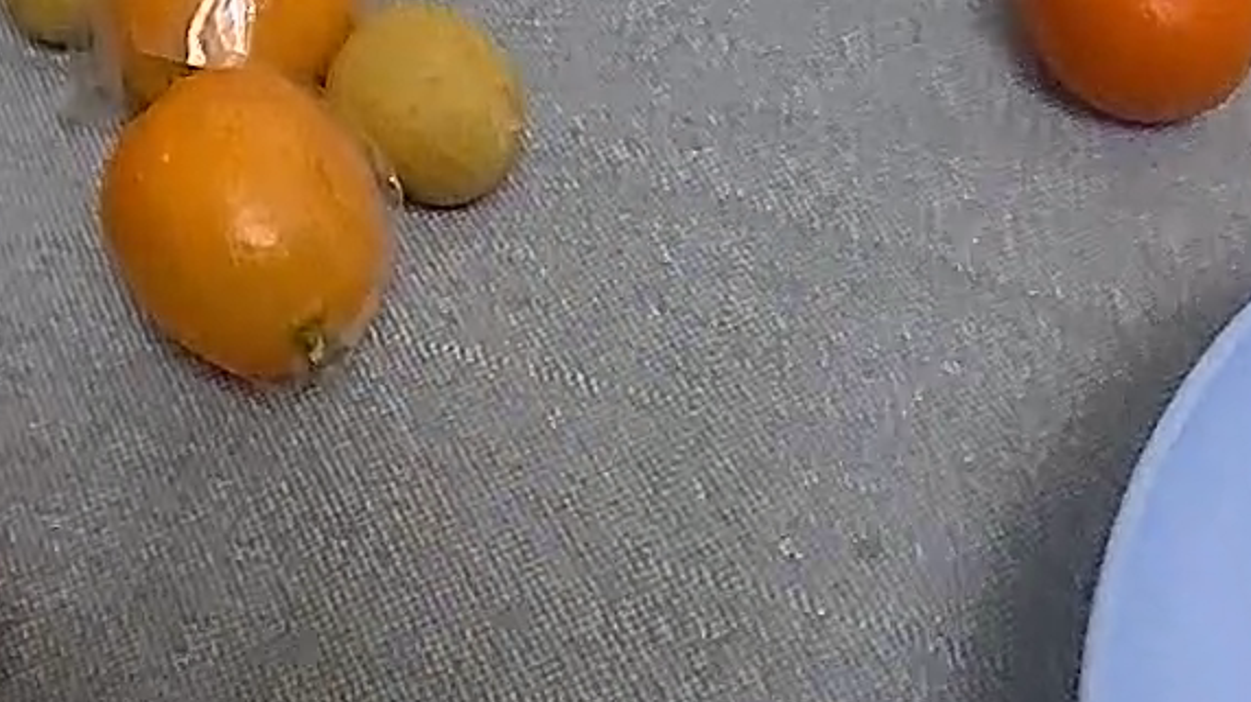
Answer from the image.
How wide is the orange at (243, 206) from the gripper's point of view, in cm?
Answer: Edge to edge, the orange at (243, 206) spans 3.5 cm.
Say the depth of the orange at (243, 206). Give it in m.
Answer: From the lens, the orange at (243, 206) is about 0.200 m away.
